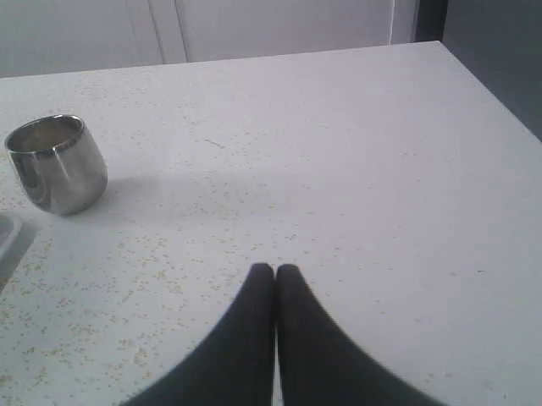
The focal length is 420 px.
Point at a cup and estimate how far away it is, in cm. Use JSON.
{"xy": [58, 165], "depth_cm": 36.3}
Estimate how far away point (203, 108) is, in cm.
56.8
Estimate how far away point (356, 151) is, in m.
0.476
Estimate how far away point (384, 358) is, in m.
0.280
